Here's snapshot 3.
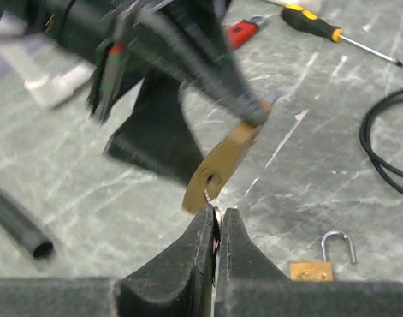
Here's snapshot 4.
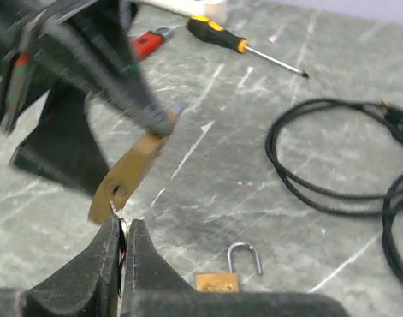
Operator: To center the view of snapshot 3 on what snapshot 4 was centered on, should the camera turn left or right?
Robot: Right.
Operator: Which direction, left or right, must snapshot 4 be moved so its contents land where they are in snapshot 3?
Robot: Right.
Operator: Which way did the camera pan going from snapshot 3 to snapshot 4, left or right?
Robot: Right.
